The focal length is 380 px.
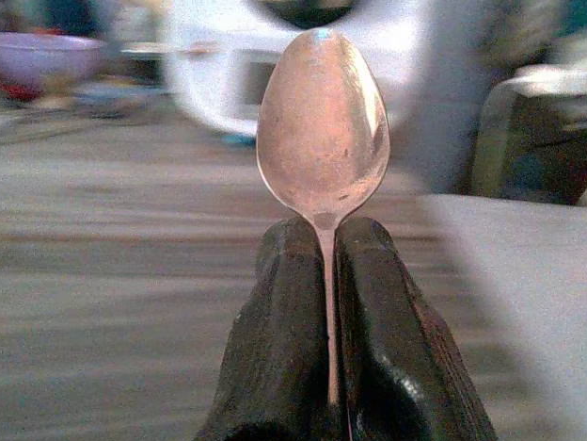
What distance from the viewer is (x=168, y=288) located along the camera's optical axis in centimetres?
19.9

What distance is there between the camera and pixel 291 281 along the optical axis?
0.068 m

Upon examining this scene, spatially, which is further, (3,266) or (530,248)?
(530,248)

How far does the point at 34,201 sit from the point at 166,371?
0.181 m

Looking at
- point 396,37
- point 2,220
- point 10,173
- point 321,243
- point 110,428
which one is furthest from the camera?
point 396,37

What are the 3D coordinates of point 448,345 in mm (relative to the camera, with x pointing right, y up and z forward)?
(25, -20, 62)

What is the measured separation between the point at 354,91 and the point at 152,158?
26.8 cm

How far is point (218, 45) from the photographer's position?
0.411 m

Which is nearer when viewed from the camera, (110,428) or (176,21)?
(110,428)

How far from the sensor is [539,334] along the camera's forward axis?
0.642 ft

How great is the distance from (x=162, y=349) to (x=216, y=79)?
32.2 centimetres

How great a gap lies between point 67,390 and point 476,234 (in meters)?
0.263

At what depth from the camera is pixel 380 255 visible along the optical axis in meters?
0.075

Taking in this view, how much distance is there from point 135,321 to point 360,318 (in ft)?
0.477

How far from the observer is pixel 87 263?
0.689 feet

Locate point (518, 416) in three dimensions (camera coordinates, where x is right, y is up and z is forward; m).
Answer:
(0.091, -0.079, 0.154)

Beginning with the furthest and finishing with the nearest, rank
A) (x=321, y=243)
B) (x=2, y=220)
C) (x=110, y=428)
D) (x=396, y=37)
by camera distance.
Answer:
1. (x=396, y=37)
2. (x=2, y=220)
3. (x=110, y=428)
4. (x=321, y=243)

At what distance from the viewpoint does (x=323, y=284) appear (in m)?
0.070

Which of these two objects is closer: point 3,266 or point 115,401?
point 115,401

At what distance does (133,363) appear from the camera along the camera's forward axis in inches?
6.31

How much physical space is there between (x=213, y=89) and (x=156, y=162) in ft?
0.400

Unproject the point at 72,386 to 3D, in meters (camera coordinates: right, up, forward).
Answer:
(-0.087, -0.065, 0.150)

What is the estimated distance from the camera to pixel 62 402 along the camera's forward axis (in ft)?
0.474
